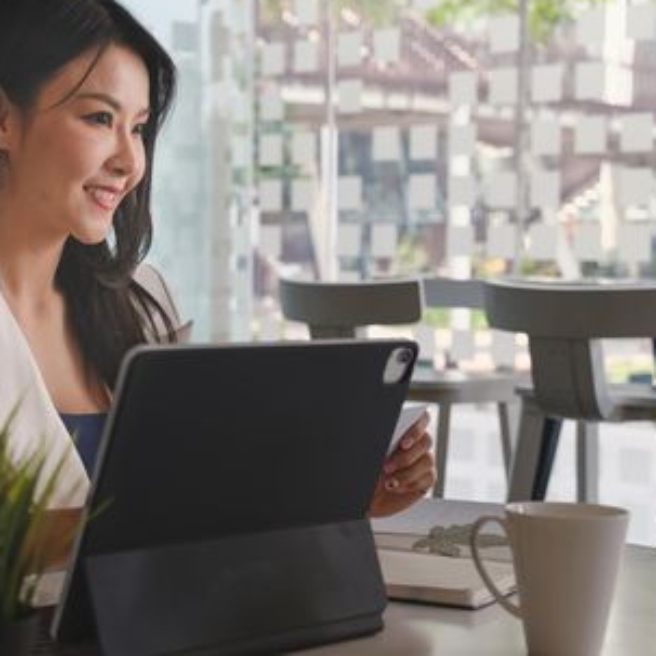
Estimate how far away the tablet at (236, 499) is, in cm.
119.1
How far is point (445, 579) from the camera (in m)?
1.42
